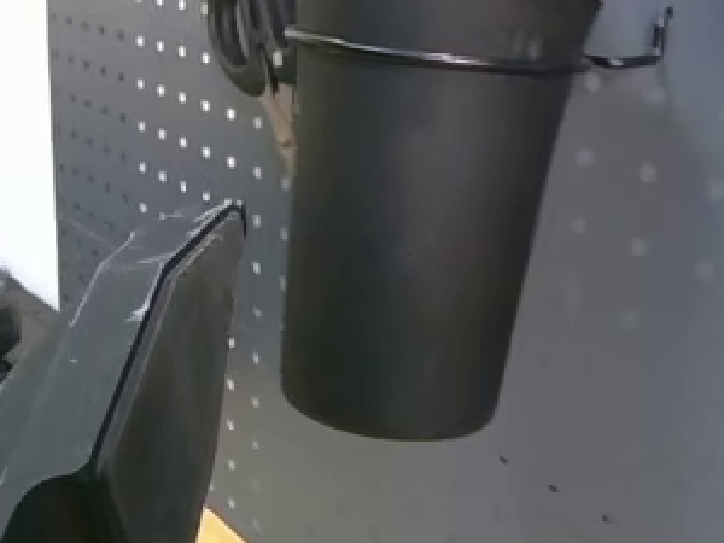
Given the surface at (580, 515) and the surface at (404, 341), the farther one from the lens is the surface at (580, 515).
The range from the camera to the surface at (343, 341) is 24.3 cm.
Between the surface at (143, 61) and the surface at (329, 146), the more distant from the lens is the surface at (143, 61).
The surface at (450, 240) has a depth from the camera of 23.0 cm.
